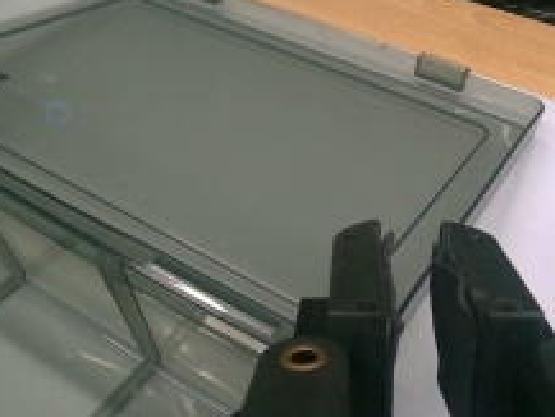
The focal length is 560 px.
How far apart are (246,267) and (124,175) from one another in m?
0.057

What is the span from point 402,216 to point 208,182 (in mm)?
62

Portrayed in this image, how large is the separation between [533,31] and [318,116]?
152 millimetres

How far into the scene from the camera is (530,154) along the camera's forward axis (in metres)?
0.185

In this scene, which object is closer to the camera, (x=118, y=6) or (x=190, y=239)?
(x=190, y=239)

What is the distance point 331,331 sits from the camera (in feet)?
0.246

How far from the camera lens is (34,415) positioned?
0.134 meters

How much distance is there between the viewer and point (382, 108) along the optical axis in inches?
8.05

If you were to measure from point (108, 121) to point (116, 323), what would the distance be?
0.270 ft

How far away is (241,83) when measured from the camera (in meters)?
0.219

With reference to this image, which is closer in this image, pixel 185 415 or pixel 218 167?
pixel 185 415

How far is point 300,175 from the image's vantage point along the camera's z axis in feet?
0.597

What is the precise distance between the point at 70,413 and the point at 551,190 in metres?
0.152

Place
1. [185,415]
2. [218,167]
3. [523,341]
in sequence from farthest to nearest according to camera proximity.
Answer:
1. [218,167]
2. [185,415]
3. [523,341]

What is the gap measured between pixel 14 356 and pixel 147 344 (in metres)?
0.034

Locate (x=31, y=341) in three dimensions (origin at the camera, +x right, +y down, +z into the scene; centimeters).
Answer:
(-6.0, 3.4, 14.8)

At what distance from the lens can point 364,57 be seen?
22.8cm

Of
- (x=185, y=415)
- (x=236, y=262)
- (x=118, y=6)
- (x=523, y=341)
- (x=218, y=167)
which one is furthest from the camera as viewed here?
(x=118, y=6)

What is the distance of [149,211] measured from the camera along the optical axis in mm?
174

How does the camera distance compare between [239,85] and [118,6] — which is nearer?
[239,85]

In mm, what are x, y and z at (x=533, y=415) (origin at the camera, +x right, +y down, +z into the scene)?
(32, 26, 65)

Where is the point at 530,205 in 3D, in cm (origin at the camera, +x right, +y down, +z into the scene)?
(8.2, -0.1, 17.0)

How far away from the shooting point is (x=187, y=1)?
26.1 centimetres
